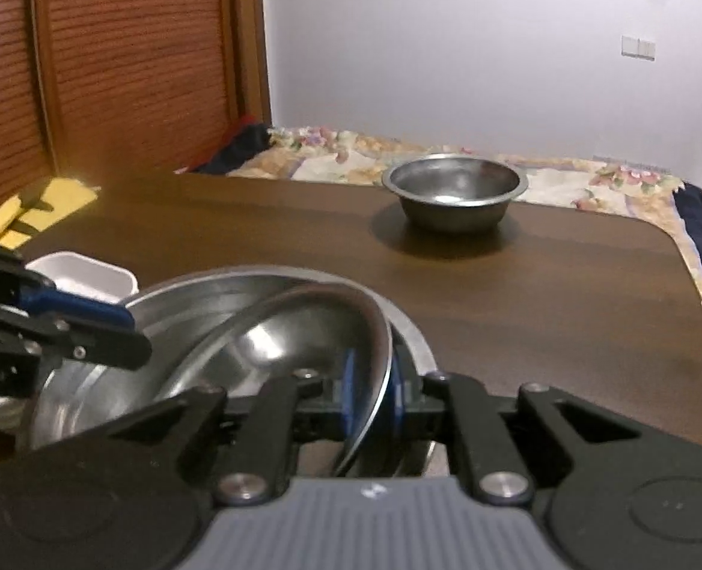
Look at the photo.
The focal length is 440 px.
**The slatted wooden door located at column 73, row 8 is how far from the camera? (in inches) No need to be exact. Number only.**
29

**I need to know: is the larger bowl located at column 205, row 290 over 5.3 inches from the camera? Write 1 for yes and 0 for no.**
1

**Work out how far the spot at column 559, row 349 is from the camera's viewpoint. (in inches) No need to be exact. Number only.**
10

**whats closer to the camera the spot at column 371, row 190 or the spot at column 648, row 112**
spot at column 371, row 190

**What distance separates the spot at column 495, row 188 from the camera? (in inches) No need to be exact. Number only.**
15

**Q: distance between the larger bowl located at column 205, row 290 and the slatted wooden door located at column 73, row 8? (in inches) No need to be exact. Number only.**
40

